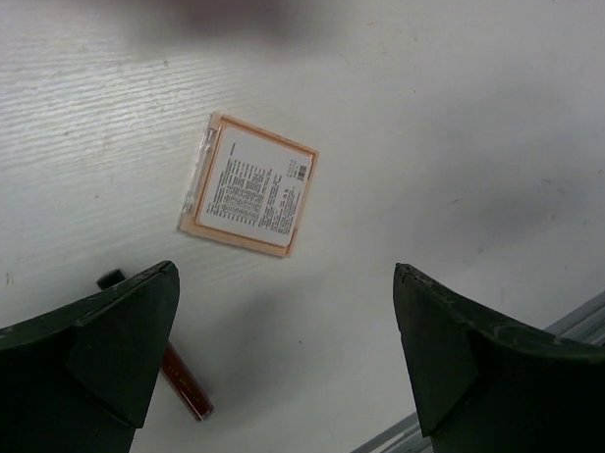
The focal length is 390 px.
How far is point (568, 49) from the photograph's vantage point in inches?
14.14

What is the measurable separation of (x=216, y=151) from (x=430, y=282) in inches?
6.08

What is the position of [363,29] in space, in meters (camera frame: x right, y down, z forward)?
(0.042, -0.136, 0.265)

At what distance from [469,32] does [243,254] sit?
0.251 meters

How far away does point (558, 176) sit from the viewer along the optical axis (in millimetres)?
368

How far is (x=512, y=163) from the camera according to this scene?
0.339m

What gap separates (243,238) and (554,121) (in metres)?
0.316

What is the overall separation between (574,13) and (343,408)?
0.407 meters

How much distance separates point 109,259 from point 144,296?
10.7cm

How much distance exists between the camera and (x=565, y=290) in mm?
388

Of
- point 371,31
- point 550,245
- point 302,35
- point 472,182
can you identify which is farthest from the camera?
point 550,245

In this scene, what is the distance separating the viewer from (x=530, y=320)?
14.51 inches

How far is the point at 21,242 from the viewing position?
0.190 metres

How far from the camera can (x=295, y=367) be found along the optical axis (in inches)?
10.35

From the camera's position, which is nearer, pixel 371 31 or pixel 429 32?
pixel 371 31

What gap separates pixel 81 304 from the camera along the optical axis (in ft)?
0.321

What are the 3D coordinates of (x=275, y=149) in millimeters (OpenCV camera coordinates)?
(-17, -49, 243)

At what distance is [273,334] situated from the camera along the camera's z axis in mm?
254

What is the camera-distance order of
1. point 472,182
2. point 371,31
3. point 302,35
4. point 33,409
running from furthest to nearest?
1. point 472,182
2. point 371,31
3. point 302,35
4. point 33,409

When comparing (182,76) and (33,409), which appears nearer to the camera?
(33,409)

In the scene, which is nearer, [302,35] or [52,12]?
[52,12]

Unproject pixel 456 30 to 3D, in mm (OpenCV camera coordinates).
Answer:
(120, -153, 300)

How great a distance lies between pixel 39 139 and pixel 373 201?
0.674ft
